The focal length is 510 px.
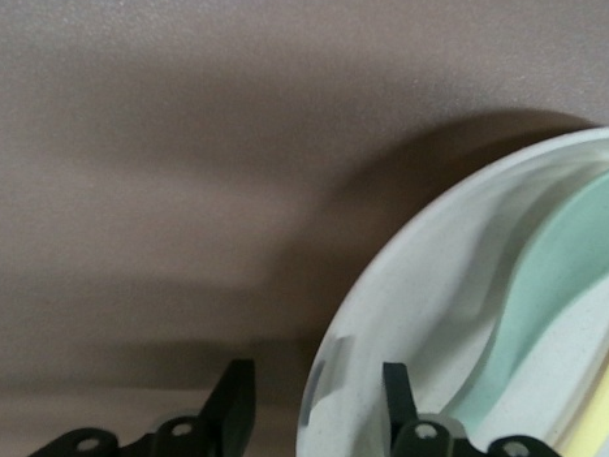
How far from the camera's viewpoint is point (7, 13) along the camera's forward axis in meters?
0.130

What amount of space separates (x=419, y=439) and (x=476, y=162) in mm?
91

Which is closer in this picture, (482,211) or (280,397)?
(482,211)

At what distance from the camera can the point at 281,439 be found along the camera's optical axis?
188mm

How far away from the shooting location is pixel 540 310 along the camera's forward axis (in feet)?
0.528

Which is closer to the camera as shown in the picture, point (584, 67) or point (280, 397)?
point (584, 67)

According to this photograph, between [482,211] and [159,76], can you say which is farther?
[482,211]

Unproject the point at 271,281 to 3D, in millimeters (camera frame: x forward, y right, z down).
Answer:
(165, -10, 17)

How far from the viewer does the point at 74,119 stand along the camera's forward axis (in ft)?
0.461

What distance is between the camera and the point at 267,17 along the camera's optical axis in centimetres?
13.9

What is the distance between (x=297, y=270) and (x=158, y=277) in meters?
0.043

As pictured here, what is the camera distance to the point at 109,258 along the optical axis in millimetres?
154

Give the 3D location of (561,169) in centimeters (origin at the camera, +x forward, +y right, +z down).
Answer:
(15.5, 8.3, -1.9)

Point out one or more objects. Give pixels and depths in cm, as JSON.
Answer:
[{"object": "plate", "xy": [448, 277], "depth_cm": 16.8}, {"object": "spoon", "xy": [565, 263], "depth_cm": 15.6}]

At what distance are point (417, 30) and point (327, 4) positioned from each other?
0.091 ft

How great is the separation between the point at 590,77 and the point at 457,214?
0.064 meters

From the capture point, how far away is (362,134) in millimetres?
154

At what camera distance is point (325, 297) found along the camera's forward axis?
0.171m
